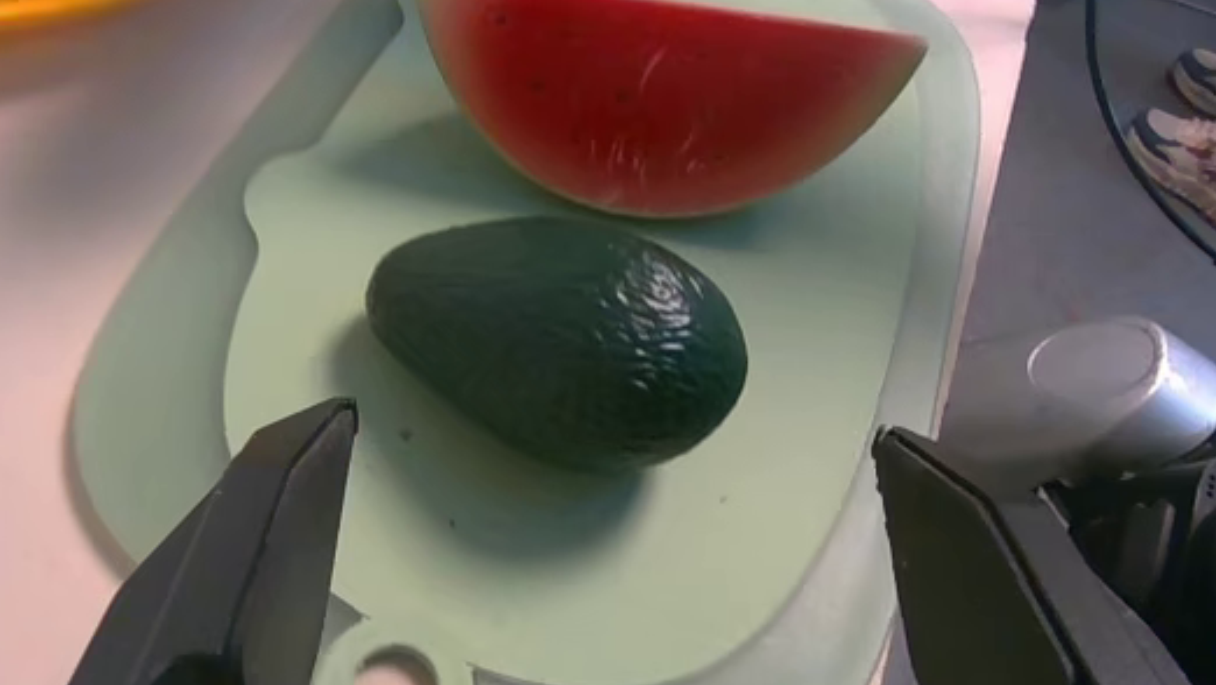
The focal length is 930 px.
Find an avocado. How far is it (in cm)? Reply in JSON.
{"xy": [569, 334], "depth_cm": 19.8}
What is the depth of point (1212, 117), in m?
1.840
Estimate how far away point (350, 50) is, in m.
0.303
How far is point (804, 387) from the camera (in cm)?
27.3
